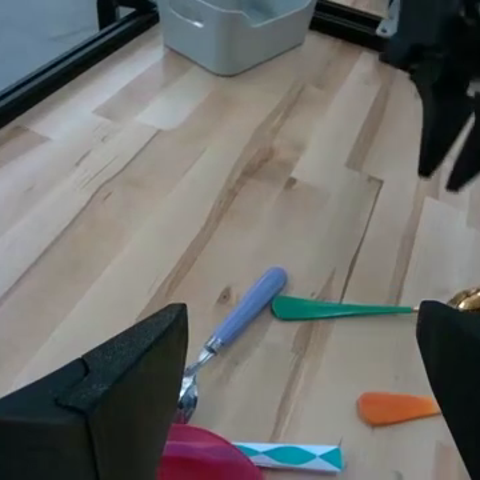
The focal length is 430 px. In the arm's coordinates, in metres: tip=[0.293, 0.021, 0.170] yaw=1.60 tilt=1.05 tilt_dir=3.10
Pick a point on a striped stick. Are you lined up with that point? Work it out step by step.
Striped stick: at (288, 458)
Spot straight below the gripper: (245, 469)
Error right in the image ≈ 0.027 m
Error up in the image ≈ 0.010 m
Image right, in the arm's axes = (cos(yaw), sin(yaw)) = (cos(1.60), sin(1.60)) = (-0.029, 1.000)
Image up, in the arm's axes = (-sin(yaw), cos(yaw)) = (-1.000, -0.029)
Move = error right × image right + error up × image up = 0.027 × (-0.029, 1.000) + 0.010 × (-1.000, -0.029) = (-0.011, 0.027) m
New position = tip + move = (0.293, 0.021) + (-0.011, 0.027) = (0.282, 0.048) m
Length of the move = √((-0.011)² + 0.027²) = 0.029 m
Lined up (within 0.02 m)? 0.029 ≥ 0.02, so no
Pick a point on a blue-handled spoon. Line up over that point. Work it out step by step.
Blue-handled spoon: at (240, 310)
Spot straight below the gripper: (245, 469)
Error right in the image ≈ -0.005 m
Error up in the image ≈ 0.109 m
Image right, in the arm's axes = (cos(yaw), sin(yaw)) = (cos(1.60), sin(1.60)) = (-0.029, 1.000)
Image up, in the arm's axes = (-sin(yaw), cos(yaw)) = (-1.000, -0.029)
Move = error right × image right + error up × image up = -0.005 × (-0.029, 1.000) + 0.109 × (-1.000, -0.029) = (-0.109, -0.008) m
New position = tip + move = (0.293, 0.021) + (-0.109, -0.008) = (0.184, 0.013) m
Length of the move = √((-0.109)² + (-0.008)²) = 0.109 m
Already lined up (within 0.02 m)? 0.109 ≥ 0.02, so no
